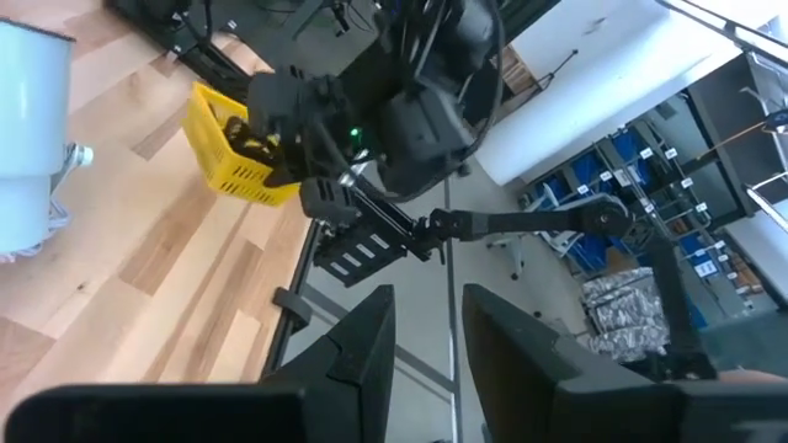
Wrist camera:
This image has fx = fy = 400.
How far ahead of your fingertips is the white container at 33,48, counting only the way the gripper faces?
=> 16.7 cm
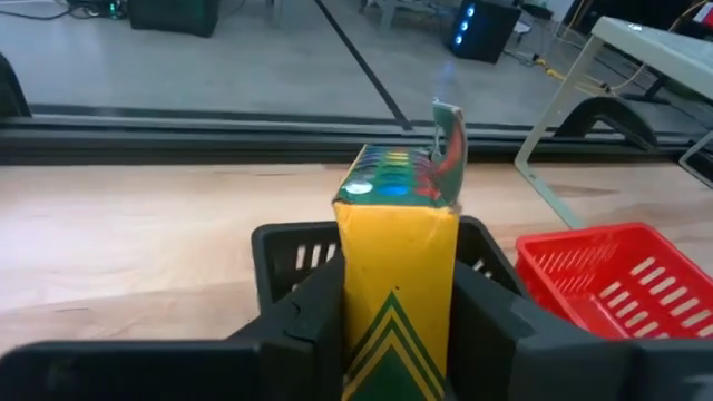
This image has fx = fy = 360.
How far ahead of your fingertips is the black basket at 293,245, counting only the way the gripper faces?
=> 4.5 cm
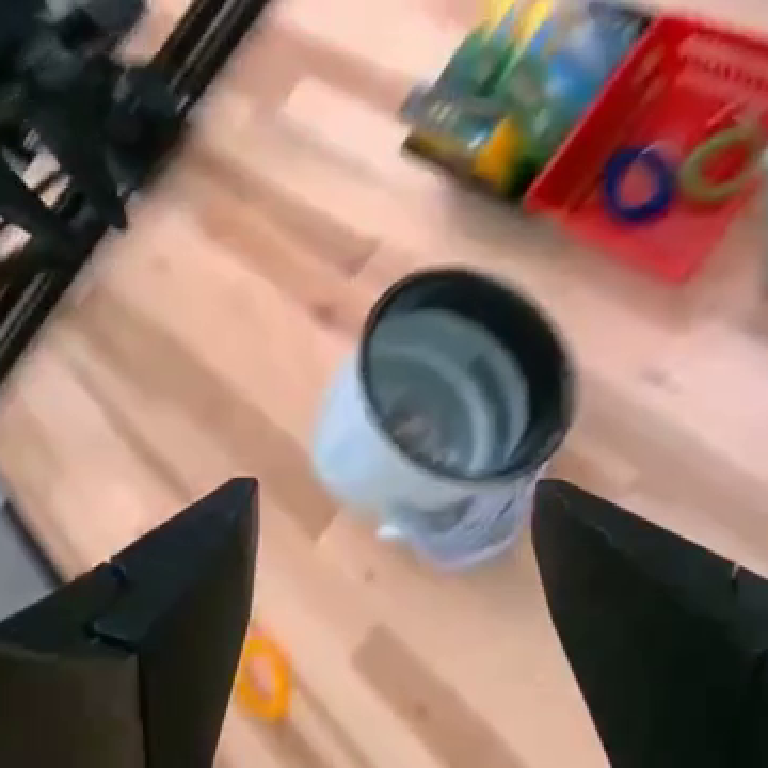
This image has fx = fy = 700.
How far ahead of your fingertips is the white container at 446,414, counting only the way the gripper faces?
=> 29.9 cm
